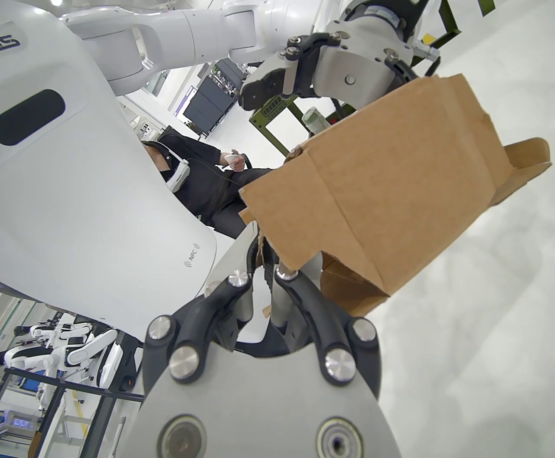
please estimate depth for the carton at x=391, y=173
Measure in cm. roughly 9 centimetres
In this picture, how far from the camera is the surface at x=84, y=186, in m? roughly 0.21 metres
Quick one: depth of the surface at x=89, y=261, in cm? roughly 22 centimetres
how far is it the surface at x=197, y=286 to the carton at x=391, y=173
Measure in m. roughly 0.29 metres
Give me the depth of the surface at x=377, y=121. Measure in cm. roughly 9 centimetres
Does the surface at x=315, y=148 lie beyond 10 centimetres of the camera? no
